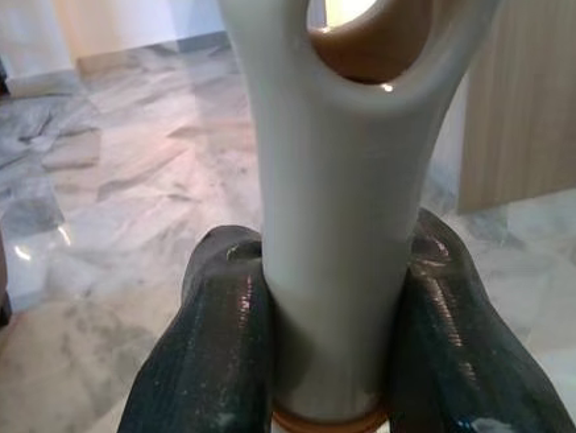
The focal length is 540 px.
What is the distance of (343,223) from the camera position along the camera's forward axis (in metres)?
0.065

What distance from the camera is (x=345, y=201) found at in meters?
0.063

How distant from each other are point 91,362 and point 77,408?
0.366 feet

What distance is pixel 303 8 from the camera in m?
0.069

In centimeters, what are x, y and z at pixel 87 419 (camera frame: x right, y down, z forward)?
(-36.3, 36.6, 96.9)

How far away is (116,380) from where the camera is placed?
1.038 metres

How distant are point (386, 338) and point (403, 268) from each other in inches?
0.48

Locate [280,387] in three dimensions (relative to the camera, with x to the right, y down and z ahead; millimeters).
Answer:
(-1, 26, 82)

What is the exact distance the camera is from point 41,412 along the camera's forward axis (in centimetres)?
99.1

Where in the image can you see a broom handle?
(347, 144)

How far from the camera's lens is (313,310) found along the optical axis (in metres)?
0.072

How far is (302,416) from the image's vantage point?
83mm

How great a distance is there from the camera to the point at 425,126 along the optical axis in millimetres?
63

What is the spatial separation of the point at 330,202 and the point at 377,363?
0.031 m

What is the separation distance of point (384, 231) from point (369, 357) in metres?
0.022
